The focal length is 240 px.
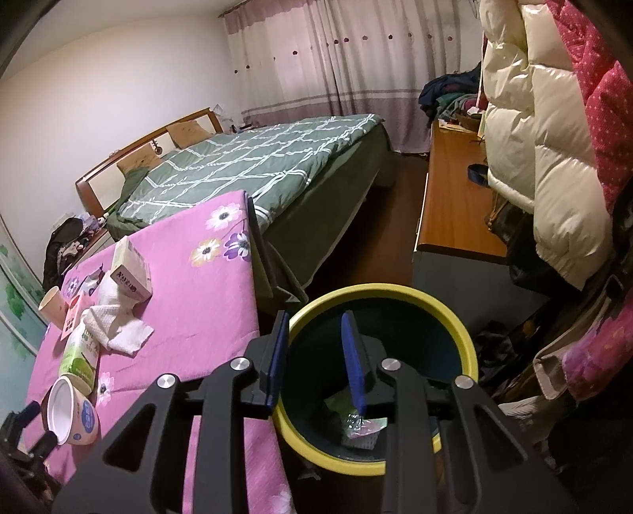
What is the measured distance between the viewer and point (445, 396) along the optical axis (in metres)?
0.07

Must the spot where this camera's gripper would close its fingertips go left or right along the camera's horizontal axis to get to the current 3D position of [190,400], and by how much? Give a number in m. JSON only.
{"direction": "left", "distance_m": 0.043}

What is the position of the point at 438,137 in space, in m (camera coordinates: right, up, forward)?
(0.730, 0.708, 1.155)

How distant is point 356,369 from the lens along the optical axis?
80 mm

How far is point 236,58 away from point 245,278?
3712 millimetres

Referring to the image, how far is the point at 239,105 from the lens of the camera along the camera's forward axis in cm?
293.7

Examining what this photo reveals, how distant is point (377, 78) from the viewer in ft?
6.81

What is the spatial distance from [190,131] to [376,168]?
209.1 cm

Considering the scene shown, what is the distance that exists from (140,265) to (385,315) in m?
0.40

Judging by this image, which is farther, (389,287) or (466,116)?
(466,116)

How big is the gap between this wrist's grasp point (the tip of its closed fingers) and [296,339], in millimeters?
178

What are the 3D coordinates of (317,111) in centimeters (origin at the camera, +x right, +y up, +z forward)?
(4.0, 183.9, 264.7)

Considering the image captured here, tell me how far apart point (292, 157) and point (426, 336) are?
43.64 inches

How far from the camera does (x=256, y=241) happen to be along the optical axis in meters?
0.60

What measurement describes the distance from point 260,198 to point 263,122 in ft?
9.22

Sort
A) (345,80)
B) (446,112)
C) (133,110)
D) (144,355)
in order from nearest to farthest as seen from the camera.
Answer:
(144,355) → (446,112) → (133,110) → (345,80)

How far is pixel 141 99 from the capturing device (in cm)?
169.9

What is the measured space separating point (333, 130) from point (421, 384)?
5.667 ft

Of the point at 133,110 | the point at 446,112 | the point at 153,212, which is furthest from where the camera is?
the point at 133,110

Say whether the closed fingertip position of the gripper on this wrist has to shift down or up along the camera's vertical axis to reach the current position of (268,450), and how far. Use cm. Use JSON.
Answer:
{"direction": "down", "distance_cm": 12.2}

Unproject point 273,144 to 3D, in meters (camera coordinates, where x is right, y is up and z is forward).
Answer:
(-0.281, 0.802, 1.568)

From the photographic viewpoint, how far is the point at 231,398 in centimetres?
6.2

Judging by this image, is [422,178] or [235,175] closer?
[235,175]

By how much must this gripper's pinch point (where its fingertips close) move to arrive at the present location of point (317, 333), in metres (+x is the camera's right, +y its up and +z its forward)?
(0.003, -0.065, 0.191)

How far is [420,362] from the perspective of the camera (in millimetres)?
307

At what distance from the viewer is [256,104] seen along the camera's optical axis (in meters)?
2.86

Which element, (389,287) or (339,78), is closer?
(389,287)
